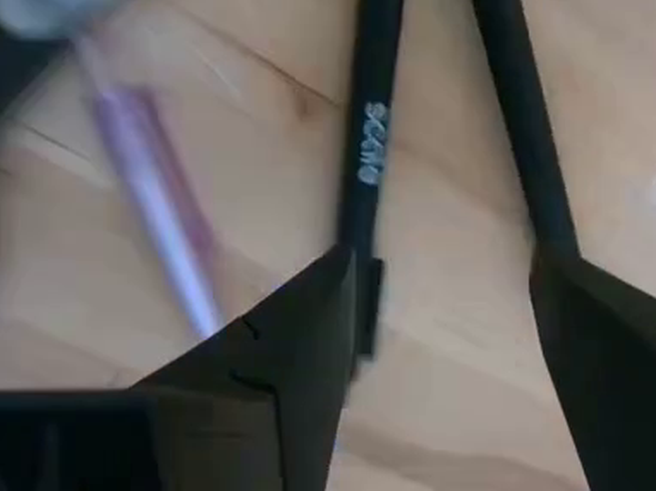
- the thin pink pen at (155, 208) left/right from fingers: 70 millimetres to the left.
